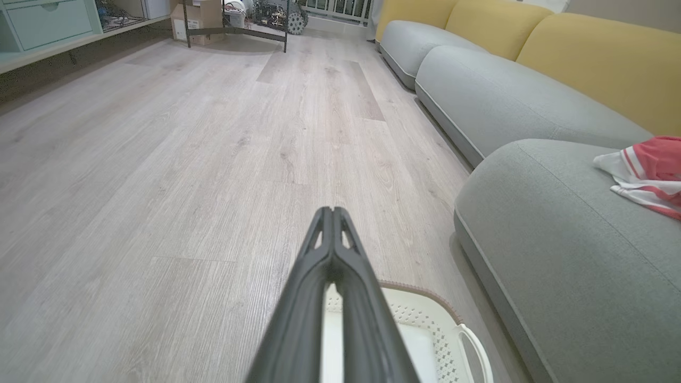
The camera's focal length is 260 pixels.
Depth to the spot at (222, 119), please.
43.4 in
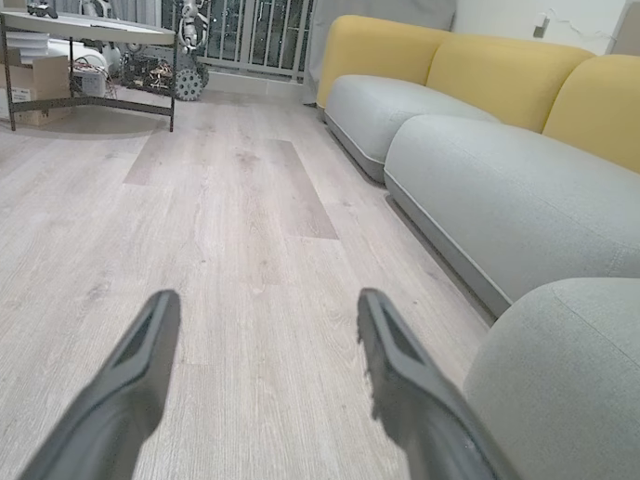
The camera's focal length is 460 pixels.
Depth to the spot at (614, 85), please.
62.8 in
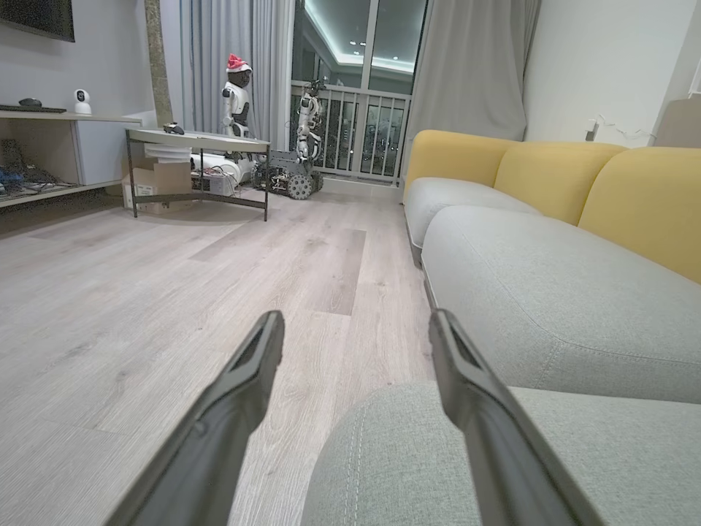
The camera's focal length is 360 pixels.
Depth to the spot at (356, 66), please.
142.1 in
